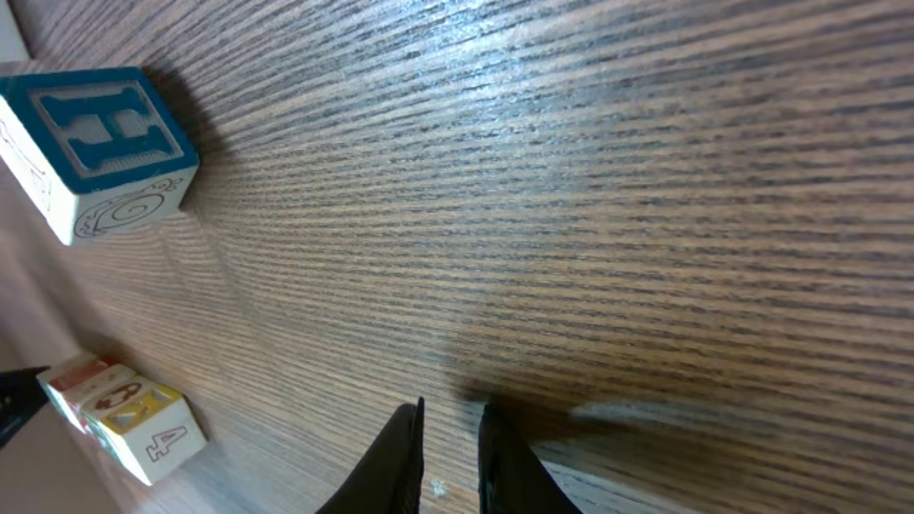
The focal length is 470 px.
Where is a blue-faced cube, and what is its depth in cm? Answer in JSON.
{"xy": [96, 150], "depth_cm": 10.4}
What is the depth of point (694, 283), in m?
0.061
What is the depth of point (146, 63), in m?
0.115
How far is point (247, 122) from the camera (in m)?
0.102
